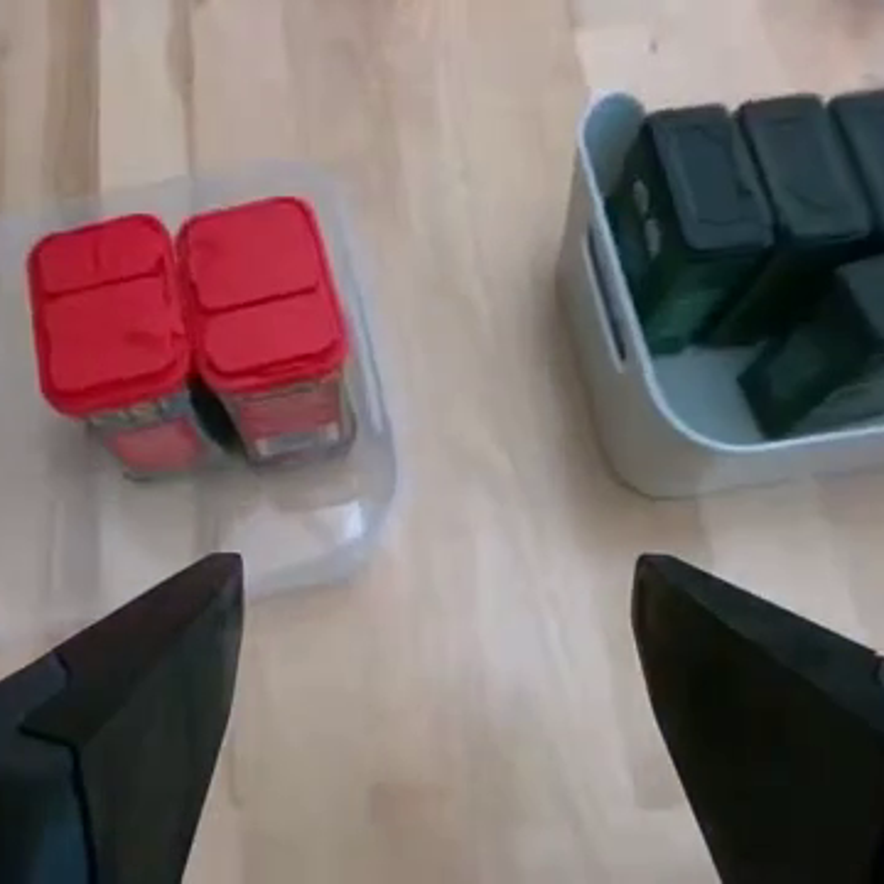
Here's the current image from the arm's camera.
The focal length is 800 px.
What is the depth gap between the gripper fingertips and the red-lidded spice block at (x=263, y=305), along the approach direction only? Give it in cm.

15.2

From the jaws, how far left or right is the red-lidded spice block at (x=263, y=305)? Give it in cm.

4.3 to the left

